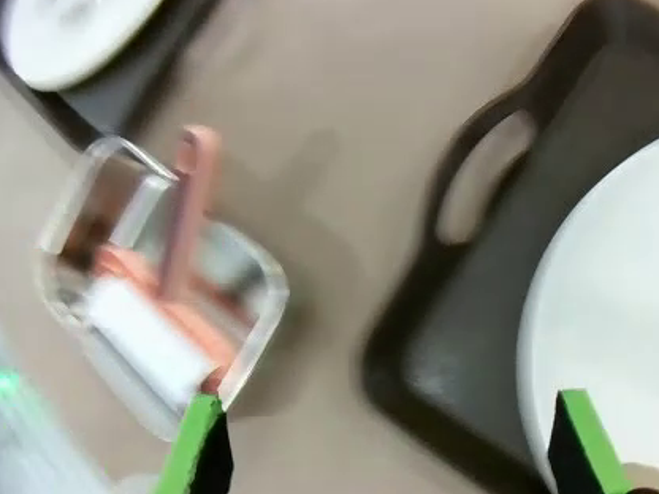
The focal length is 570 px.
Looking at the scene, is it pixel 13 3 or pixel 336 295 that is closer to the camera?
pixel 336 295

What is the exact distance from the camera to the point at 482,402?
0.299 metres

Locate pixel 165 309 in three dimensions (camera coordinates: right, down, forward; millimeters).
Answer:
(-103, 38, 349)

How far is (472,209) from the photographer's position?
323mm

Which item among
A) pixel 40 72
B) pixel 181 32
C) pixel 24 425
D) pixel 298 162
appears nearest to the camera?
pixel 298 162

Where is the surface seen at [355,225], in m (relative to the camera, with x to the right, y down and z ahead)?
(0.016, -0.013, 0.353)

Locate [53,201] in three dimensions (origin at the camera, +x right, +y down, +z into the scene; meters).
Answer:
(-0.252, -0.041, 0.480)

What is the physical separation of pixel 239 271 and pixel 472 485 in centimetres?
19.9

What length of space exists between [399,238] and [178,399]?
0.546 feet

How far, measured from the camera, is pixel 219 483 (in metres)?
0.124

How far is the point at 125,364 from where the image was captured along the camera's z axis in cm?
36.0

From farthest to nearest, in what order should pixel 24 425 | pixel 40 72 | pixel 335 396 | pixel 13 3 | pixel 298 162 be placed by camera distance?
1. pixel 24 425
2. pixel 13 3
3. pixel 40 72
4. pixel 298 162
5. pixel 335 396

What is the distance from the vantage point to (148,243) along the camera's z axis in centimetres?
39.7

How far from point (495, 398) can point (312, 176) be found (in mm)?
179

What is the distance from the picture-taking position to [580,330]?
0.267 m

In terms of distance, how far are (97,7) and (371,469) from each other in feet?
1.533

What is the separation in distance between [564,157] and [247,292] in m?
0.214

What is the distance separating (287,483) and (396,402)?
9.8 centimetres

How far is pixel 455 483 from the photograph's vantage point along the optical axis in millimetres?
301

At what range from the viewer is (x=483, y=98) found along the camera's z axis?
33.2 cm

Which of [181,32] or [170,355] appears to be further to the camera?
[181,32]

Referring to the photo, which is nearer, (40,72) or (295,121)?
(295,121)

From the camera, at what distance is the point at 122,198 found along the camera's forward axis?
0.401 metres
